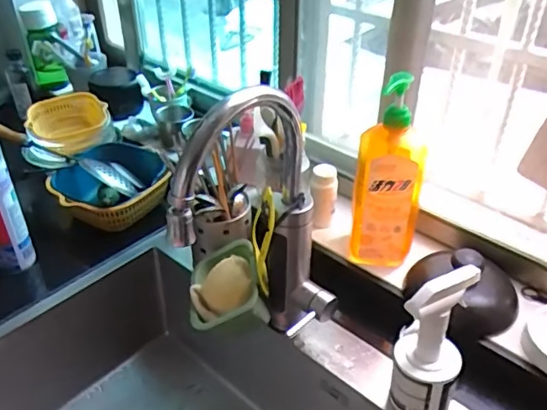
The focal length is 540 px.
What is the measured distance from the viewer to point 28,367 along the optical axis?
868 millimetres

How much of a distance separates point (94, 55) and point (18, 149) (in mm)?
321

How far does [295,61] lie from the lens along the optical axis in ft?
2.85

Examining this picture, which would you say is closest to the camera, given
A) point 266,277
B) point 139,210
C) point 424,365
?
point 424,365

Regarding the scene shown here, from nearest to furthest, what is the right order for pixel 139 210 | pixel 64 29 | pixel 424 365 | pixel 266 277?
pixel 424 365 < pixel 266 277 < pixel 139 210 < pixel 64 29

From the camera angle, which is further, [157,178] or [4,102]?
[4,102]

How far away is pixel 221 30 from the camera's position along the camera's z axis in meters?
2.43

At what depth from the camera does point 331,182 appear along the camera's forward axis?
2.694 feet

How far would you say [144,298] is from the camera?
0.94m

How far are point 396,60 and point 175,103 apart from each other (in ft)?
1.55

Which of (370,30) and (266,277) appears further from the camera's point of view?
(370,30)

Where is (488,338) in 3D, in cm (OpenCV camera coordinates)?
(27.6, 17.1, 70.5)

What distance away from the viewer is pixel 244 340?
0.77 metres

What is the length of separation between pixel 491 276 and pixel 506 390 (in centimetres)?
14.7

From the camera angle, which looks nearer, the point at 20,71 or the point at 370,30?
the point at 370,30

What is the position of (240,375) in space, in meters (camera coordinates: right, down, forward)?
(-0.050, 0.258, 0.817)

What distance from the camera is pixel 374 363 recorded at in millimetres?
742

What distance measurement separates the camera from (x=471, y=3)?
0.86m

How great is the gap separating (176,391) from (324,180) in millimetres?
452

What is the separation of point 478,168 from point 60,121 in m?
0.81

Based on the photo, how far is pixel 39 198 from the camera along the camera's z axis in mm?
1338

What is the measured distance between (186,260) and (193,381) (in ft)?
0.69

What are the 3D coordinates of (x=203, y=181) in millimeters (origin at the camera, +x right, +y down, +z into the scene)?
(-109, -37, 843)
